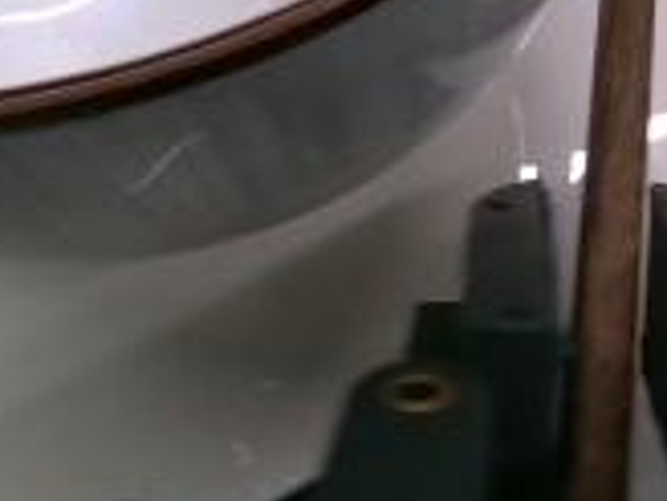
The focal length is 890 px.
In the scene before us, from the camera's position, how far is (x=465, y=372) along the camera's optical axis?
0.240 ft

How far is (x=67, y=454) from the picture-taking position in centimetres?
11.8

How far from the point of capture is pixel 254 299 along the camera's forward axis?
0.411ft

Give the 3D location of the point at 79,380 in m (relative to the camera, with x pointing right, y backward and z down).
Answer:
(-0.032, -0.122, 0.017)

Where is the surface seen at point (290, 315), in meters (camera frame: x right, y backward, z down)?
(-0.005, -0.124, 0.009)

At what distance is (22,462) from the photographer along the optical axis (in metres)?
0.117

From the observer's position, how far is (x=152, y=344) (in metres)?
0.124

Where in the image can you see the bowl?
[258, 63]

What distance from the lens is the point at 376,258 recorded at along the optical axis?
0.126 meters

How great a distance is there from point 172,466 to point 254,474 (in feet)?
0.034

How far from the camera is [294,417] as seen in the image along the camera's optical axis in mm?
120

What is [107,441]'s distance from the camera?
11.9cm
